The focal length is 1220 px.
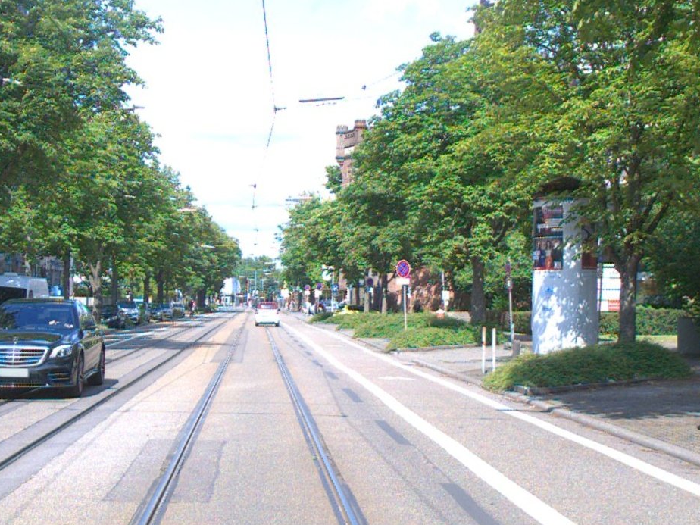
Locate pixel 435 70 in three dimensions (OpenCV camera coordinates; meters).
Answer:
(3.00, -6.44, 43.57)

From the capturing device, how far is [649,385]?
79.7 feet

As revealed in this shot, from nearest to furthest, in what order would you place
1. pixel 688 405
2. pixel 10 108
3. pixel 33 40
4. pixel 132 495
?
pixel 132 495, pixel 688 405, pixel 10 108, pixel 33 40

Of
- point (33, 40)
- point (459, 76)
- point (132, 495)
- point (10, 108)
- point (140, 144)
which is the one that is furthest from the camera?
point (140, 144)

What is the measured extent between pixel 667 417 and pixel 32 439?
916cm

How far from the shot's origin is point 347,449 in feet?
42.2

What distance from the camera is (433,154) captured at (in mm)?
45995

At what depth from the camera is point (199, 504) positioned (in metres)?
9.17

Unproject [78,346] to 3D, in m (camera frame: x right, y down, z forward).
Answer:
(-4.40, 1.29, 19.54)

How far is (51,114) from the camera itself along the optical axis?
35.2m

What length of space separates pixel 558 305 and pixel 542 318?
0.49 meters

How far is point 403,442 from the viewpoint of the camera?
44.7ft

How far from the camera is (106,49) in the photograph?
3469 centimetres

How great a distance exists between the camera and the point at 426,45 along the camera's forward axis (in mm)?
46203

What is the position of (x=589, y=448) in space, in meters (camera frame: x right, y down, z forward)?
(2.66, 1.98, 13.85)

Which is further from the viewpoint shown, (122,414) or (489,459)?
(122,414)

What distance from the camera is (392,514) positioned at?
8.88 meters

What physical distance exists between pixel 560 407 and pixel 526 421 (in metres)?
2.25

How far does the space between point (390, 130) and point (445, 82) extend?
118 inches

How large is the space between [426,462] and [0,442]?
182 inches

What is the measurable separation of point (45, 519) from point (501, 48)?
22585 millimetres

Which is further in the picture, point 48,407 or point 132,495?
point 48,407
